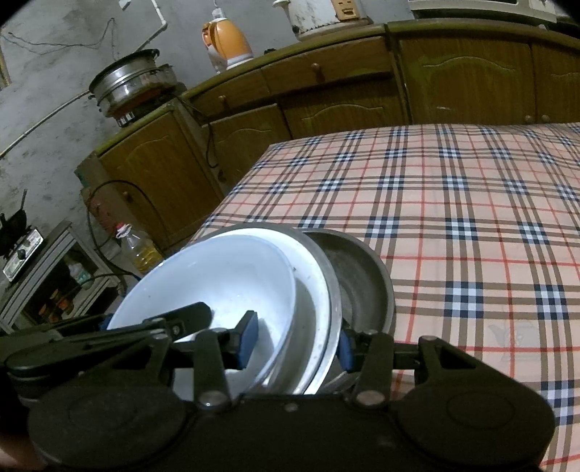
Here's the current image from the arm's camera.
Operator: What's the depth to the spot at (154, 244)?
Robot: Looks like 1096 millimetres.
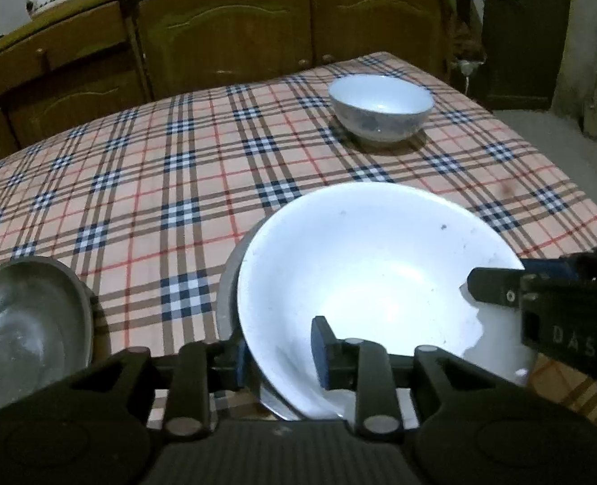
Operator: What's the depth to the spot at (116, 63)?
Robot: Looks like 568 millimetres.
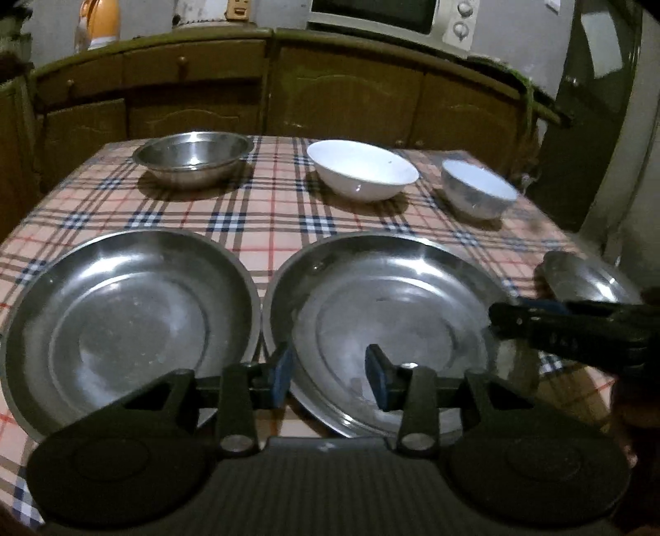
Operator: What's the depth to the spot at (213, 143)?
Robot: Looks like 402 millimetres.
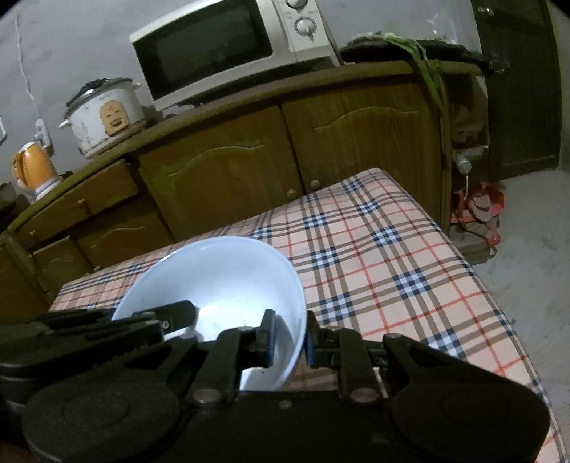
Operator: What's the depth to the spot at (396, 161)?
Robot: Looks like 592 millimetres.
